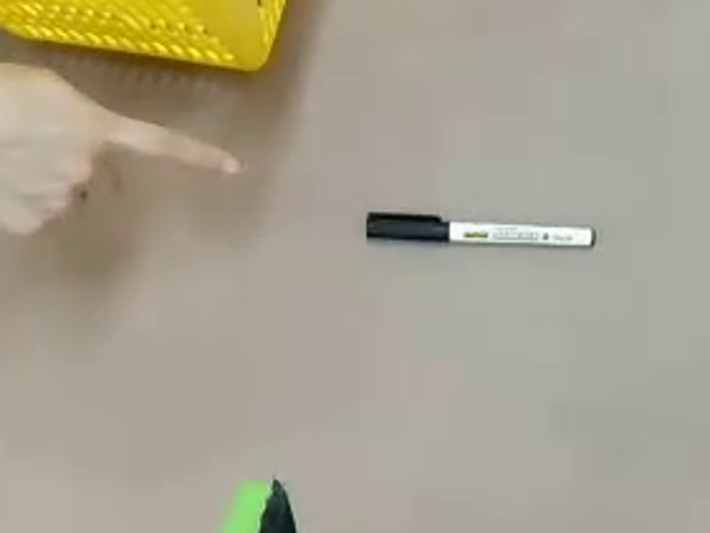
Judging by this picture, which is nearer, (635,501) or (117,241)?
(635,501)

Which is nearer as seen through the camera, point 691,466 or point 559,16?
point 691,466

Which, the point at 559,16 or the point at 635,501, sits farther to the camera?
the point at 559,16

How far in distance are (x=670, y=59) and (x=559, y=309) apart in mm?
182

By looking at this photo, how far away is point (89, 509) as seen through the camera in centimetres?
53.9

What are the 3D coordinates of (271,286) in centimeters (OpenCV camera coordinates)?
(-5.1, 1.2, 55.4)

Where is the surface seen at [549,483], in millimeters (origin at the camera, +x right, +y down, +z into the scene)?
(111, 127, 512)

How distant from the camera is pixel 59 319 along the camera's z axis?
56.5cm

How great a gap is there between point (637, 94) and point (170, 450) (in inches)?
14.43

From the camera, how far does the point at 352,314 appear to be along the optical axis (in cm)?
54.5

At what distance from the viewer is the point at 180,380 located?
1.801 feet

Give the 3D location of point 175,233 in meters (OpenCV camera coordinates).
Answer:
(-0.114, -0.020, 0.568)

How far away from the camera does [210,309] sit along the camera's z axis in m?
0.556

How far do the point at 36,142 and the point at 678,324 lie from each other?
1.236 feet

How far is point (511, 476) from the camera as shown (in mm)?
516

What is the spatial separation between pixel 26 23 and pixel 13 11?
0.094 ft

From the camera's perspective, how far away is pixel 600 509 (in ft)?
1.659

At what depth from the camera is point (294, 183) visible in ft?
1.856

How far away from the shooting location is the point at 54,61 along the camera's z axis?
1.976ft

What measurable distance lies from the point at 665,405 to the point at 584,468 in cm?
6.1

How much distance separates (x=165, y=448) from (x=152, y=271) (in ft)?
0.358
